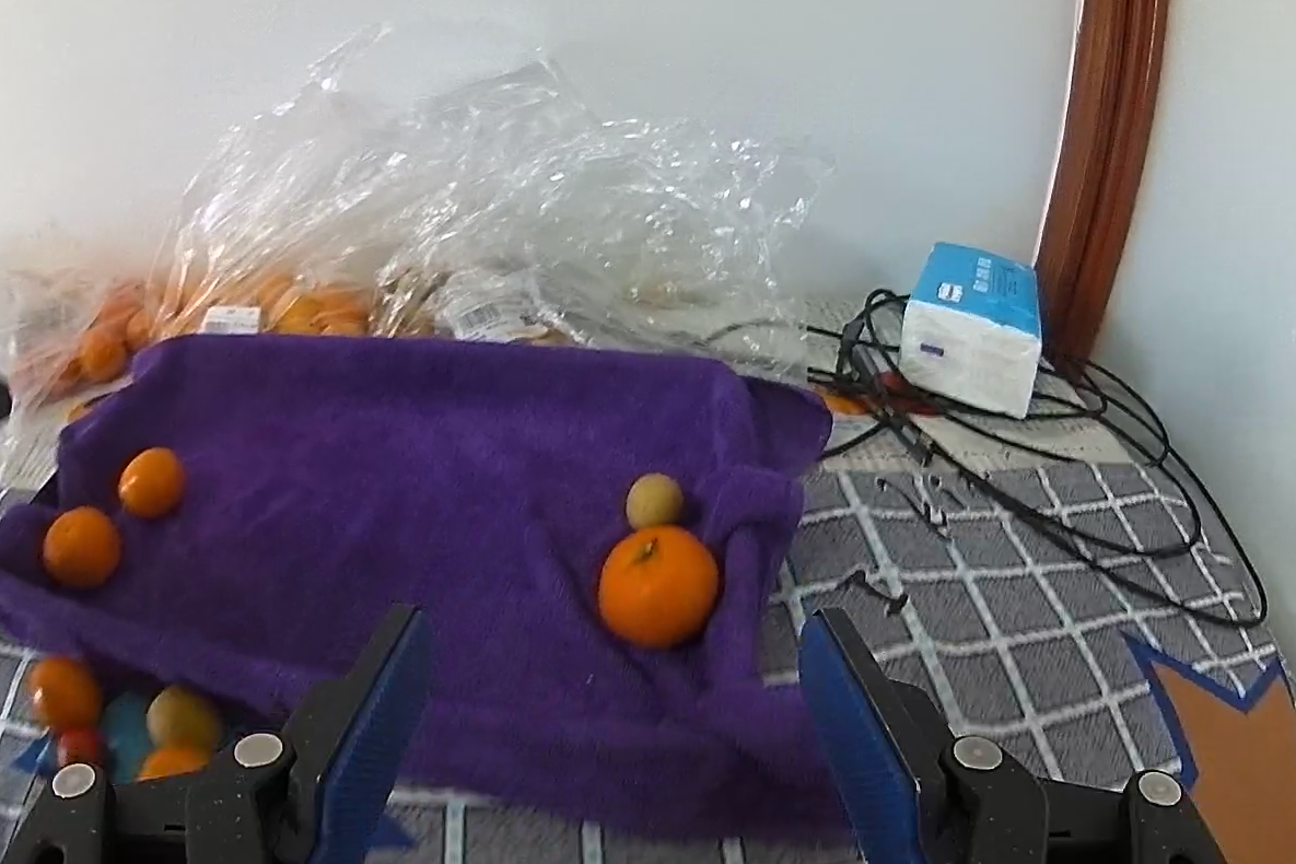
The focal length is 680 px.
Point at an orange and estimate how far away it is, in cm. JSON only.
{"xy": [660, 575], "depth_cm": 22.1}
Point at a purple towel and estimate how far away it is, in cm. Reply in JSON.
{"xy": [459, 481], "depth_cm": 30.5}
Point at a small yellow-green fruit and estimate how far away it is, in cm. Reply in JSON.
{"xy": [654, 501], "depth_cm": 27.2}
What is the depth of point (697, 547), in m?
0.229
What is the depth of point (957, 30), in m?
0.387
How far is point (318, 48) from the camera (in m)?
0.376
